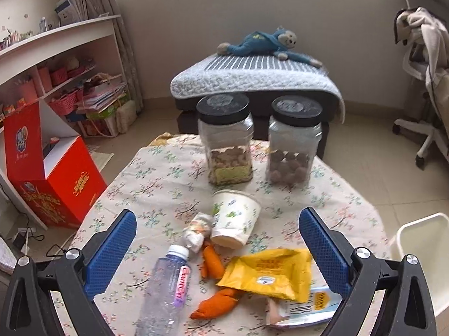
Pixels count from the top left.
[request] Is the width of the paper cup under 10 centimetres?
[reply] Yes.
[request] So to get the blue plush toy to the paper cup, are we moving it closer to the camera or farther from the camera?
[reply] Closer.
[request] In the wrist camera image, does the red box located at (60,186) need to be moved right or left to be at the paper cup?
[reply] Right.
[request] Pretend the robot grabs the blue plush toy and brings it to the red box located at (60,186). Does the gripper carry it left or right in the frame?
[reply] Left.
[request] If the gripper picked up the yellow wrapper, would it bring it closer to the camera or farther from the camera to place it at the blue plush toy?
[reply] Farther.
